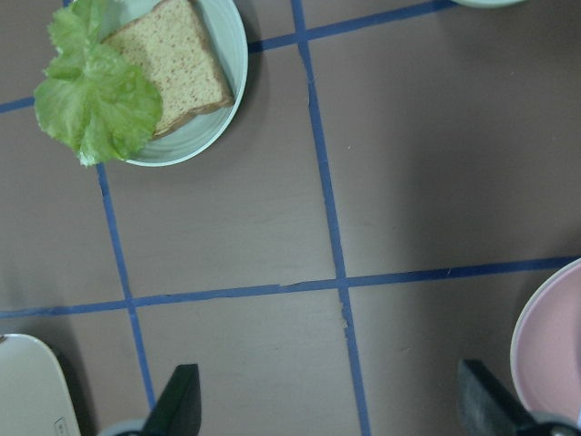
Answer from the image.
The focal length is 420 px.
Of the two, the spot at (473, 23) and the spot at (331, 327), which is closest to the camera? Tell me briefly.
The spot at (473, 23).

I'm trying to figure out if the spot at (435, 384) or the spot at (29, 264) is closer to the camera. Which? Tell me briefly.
Should be the spot at (435, 384).

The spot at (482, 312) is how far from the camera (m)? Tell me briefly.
Somewhere near 0.391 m.

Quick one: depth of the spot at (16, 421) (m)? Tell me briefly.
I'd say 0.435 m.

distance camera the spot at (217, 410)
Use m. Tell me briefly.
About 0.471 m from the camera.

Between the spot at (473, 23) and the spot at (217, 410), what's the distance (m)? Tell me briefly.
Looks like 0.463 m.

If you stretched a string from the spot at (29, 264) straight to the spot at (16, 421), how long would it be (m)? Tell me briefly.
0.173 m or so.

